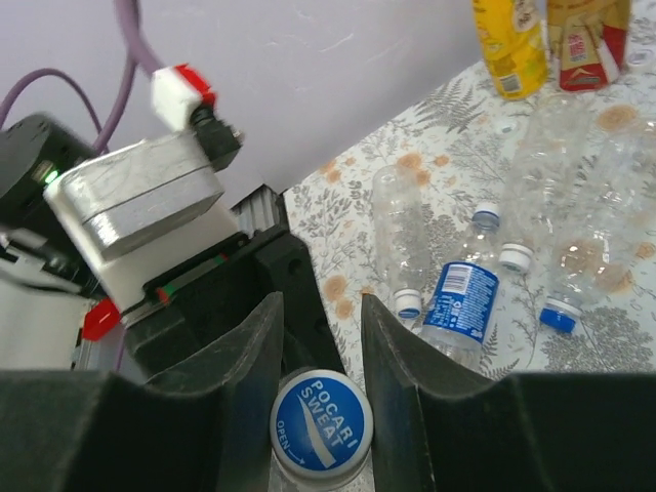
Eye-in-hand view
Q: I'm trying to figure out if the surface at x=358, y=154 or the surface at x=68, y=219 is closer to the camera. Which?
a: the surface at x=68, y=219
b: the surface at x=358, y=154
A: a
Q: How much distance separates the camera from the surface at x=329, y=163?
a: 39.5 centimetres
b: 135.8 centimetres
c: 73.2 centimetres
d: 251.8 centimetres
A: c
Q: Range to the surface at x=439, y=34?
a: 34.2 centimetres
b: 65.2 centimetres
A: b
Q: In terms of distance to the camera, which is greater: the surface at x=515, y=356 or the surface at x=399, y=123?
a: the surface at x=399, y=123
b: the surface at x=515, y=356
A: a
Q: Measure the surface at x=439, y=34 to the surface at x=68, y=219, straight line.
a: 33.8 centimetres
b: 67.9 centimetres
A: b
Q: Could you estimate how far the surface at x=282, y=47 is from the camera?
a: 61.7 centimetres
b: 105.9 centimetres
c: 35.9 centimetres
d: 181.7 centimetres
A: a
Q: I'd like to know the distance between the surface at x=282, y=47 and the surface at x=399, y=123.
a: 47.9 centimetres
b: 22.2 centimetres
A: b
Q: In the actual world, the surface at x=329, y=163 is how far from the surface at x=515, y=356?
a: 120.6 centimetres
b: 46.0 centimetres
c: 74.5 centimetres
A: b
